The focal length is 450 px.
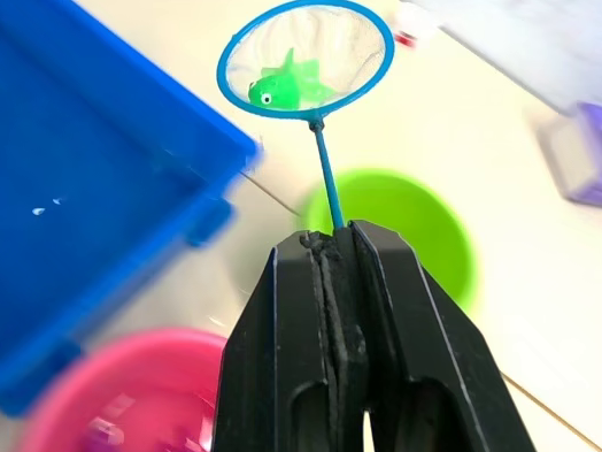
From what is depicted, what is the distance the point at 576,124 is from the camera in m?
0.503

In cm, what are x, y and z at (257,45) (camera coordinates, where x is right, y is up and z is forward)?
(-1.9, 7.8, 19.3)

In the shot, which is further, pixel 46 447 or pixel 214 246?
pixel 214 246

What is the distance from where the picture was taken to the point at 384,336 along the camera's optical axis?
0.063 metres

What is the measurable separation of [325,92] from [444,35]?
48.6cm

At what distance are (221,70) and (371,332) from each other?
0.530 feet

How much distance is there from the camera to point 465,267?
286 mm

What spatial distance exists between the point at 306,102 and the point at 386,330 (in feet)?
0.427

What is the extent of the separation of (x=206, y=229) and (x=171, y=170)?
6.2 cm

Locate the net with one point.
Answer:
(307, 59)

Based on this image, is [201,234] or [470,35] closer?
[201,234]

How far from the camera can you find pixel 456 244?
0.295 metres

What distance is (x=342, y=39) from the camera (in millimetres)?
187

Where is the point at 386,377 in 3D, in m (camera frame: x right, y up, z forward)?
(0.012, -0.021, 0.062)

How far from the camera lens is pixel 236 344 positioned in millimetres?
64

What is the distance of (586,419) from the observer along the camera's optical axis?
35.0cm

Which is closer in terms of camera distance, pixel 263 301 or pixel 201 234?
pixel 263 301

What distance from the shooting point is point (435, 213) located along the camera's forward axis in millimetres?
306
